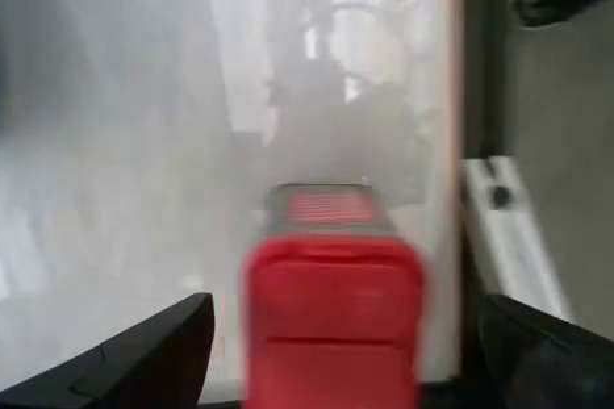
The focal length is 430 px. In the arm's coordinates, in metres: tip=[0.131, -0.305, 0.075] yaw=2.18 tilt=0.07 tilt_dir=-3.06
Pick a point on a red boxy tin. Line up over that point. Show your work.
Red boxy tin: pixel (333, 336)
Going straight down, the gripper lands at: (349, 308)
Error right in the image ≈ -0.004 m
Error up in the image ≈ -0.008 m
Image right, in the arm's axes = (cos(yaw), sin(yaw)) = (cos(2.18), sin(2.18)) = (-0.572, 0.820)
Image up, in the arm's axes = (-sin(yaw), cos(yaw)) = (-0.820, -0.572)
Move = error right × image right + error up × image up = -0.004 × (-0.572, 0.820) + (-0.008) × (-0.820, -0.572) = (0.009, 0.001) m
New position = tip + move = (0.131, -0.305) + (0.009, 0.001) = (0.140, -0.304) m
Distance to move = √(0.009² + 0.001²) = 0.009 m
Lined up to begin with (within 0.02 m)? 0.009 < 0.02, so yes
